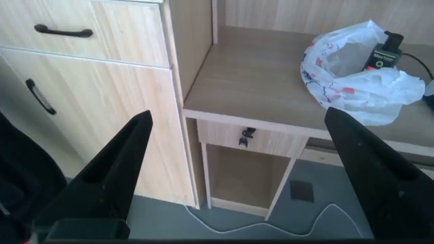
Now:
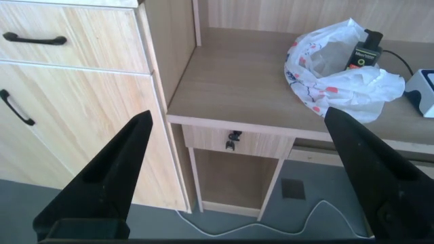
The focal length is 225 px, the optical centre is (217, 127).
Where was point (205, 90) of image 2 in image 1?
[221, 87]
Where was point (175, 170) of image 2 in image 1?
[187, 165]
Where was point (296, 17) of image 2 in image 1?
[314, 18]
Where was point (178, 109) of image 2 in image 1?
[193, 104]
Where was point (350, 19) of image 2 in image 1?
[370, 21]
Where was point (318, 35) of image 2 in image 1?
[336, 36]
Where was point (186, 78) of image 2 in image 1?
[202, 74]
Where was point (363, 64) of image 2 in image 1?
[382, 66]
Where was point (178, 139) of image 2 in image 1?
[191, 134]
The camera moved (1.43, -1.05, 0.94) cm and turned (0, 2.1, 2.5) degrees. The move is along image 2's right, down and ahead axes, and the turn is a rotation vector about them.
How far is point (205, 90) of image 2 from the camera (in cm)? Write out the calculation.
Same point in image 1: (221, 87)
Lens distortion: small
Corrected for the turn = (221, 87) rotated by (0, -2.1, -2.5) degrees = (211, 87)
Parallax in x = 211 − 205 = 6 px, too small to triangulate
Depth ≈ 58.5 cm
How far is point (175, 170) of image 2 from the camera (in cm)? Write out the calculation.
Same point in image 1: (187, 165)
Lens distortion: small
Corrected for the turn = (187, 165) rotated by (0, -2.1, -2.5) degrees = (180, 167)
Parallax in x = 180 − 175 = 5 px, too small to triangulate
Depth ≈ 71.7 cm
